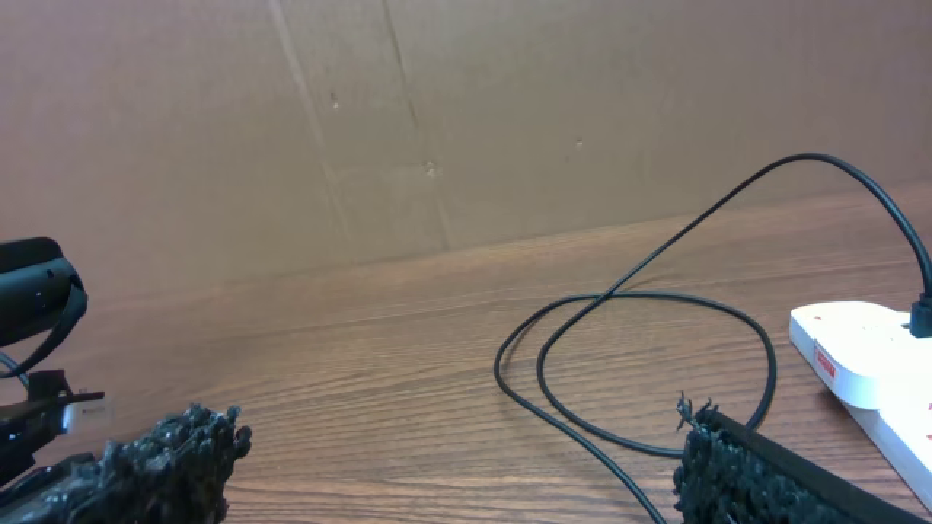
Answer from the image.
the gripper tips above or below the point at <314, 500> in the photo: Above
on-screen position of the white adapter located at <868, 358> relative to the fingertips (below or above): Above
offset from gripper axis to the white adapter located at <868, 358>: Right by 232 mm, down by 91 mm
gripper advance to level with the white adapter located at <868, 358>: 150 mm
